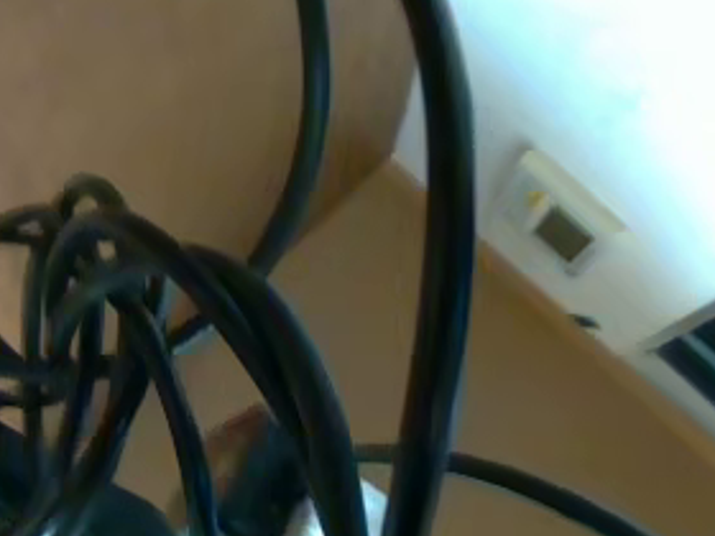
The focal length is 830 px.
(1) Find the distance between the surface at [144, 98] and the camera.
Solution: Approx. 48.0 centimetres
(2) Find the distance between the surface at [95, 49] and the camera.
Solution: Approx. 41.6 centimetres
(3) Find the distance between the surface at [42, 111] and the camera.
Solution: Approx. 41.8 centimetres
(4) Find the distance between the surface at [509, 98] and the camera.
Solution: Approx. 76.4 centimetres
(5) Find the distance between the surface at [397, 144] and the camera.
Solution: Approx. 100.1 centimetres
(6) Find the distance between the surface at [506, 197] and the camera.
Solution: Approx. 87.5 centimetres
